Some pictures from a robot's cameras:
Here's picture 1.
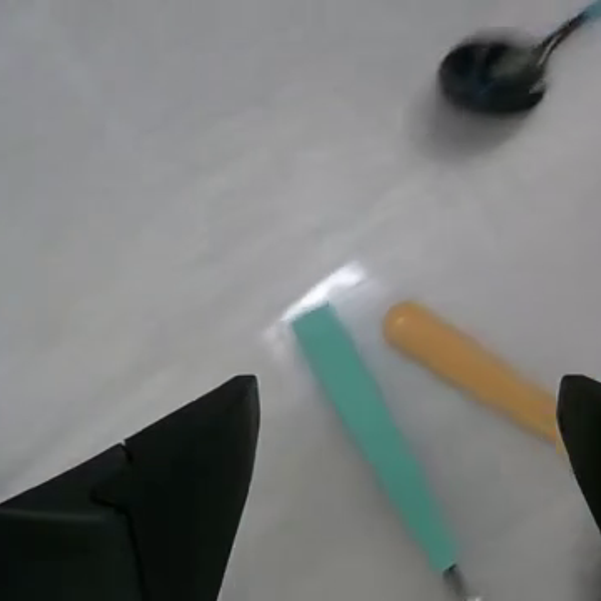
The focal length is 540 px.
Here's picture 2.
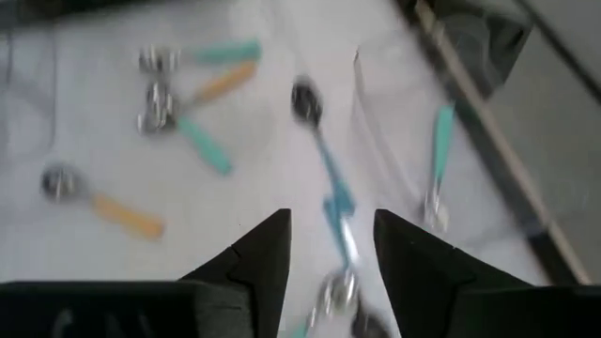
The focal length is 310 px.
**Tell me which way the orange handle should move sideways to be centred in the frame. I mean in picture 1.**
left

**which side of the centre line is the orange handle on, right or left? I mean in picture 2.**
left

